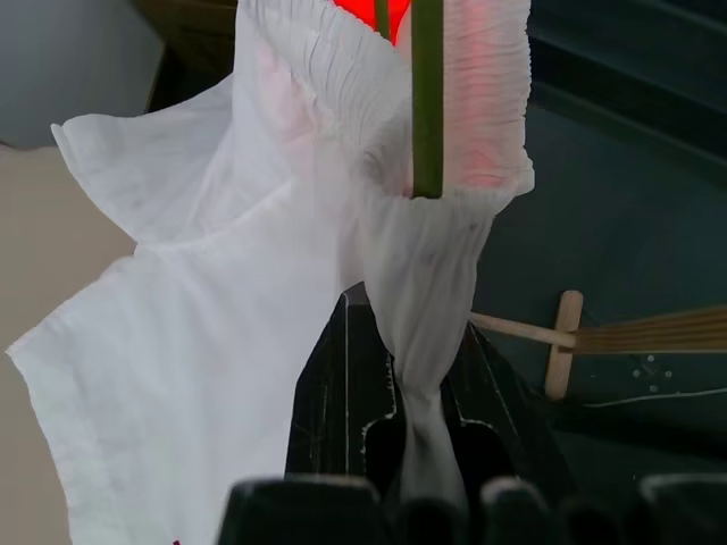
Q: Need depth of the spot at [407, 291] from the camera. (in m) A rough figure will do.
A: The camera is 0.07 metres from the spot at [407, 291].
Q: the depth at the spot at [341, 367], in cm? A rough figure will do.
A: 6 centimetres or so.
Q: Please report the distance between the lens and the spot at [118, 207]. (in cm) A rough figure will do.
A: 29 centimetres from the camera.
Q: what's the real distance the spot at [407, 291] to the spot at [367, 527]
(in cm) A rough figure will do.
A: I get 3 centimetres.
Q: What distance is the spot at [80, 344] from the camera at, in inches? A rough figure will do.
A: It's about 11 inches away.
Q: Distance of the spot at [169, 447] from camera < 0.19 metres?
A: No.
